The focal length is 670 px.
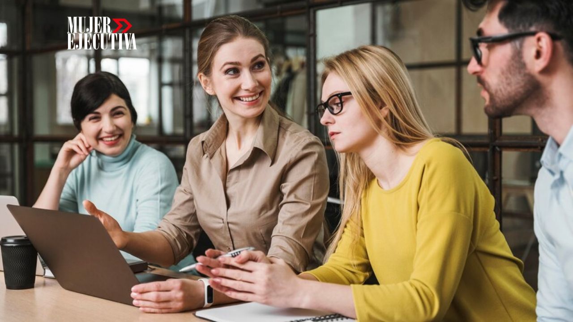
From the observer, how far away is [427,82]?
22.5 feet

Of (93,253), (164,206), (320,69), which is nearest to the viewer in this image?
(93,253)

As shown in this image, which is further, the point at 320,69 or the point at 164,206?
the point at 320,69

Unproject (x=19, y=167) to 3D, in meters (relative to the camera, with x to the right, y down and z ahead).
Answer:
(-1.95, 0.05, 4.90)

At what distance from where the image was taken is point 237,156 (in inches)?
85.6

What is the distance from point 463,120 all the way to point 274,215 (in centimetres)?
502

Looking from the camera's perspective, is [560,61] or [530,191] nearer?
[560,61]

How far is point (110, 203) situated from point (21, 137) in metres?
2.56

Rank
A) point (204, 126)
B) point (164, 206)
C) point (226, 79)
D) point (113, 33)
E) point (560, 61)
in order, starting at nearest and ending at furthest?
point (560, 61) < point (226, 79) < point (164, 206) < point (204, 126) < point (113, 33)

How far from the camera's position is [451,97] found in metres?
6.80

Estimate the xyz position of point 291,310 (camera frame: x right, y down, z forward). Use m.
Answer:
(0.01, 0.33, 1.49)

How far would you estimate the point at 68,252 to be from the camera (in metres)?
1.73

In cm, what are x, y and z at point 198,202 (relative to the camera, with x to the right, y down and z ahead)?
(-29, 14, 218)

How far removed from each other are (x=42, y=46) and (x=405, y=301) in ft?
13.4

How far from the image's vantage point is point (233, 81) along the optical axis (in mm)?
2123

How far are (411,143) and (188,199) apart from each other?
0.92 metres

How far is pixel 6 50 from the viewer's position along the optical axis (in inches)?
193

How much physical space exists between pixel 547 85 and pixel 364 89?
465mm

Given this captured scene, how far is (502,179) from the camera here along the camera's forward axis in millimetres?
2424

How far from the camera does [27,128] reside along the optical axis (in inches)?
192

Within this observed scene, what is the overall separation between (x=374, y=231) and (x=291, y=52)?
2222 mm

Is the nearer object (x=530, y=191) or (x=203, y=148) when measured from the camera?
(x=203, y=148)

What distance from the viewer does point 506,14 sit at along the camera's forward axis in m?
1.25
